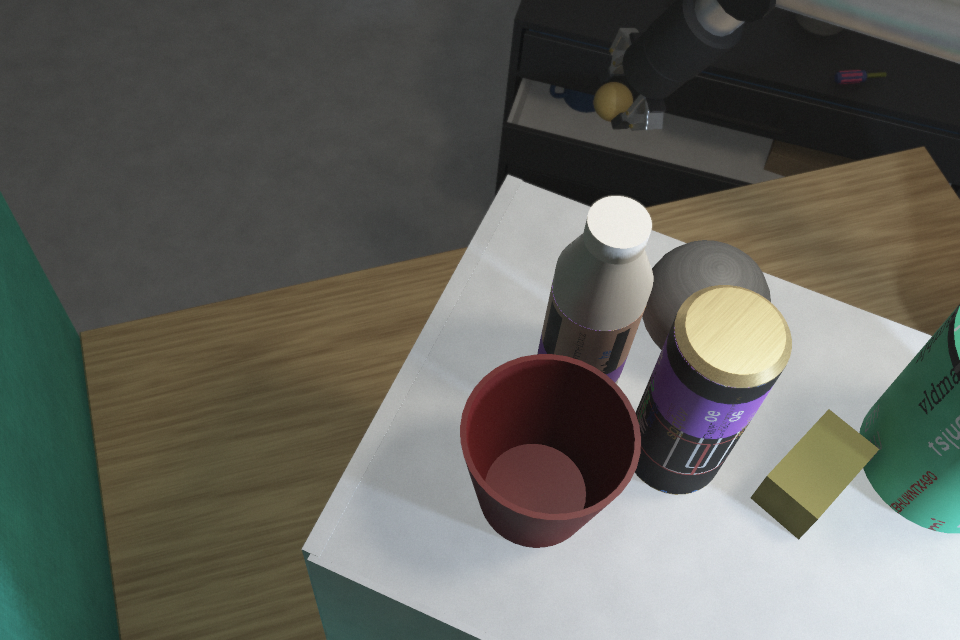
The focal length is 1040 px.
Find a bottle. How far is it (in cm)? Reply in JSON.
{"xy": [601, 288], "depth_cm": 49.5}
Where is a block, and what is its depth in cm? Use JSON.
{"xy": [813, 473], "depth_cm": 54.2}
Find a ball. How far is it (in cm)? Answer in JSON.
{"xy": [612, 100], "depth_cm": 111.7}
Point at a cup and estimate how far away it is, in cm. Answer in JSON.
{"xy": [547, 446], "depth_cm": 57.1}
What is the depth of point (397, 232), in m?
2.234
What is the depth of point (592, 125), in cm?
194.0
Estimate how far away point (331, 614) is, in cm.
61.2
